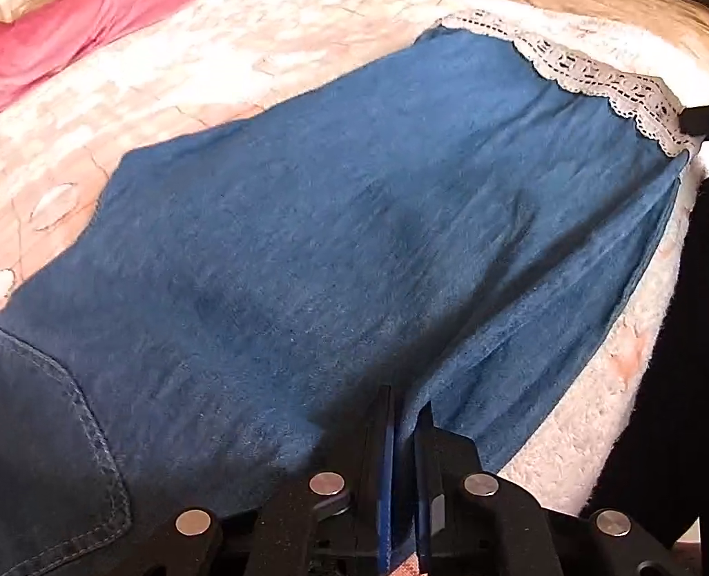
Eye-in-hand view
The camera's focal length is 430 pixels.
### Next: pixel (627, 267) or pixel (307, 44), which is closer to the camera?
pixel (627, 267)

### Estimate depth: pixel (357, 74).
211 mm

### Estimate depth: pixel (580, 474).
113 mm

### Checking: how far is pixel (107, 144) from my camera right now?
267 mm

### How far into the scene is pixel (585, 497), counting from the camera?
111 mm

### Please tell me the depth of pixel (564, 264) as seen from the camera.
135 mm

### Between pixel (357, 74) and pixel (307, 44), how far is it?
168 mm

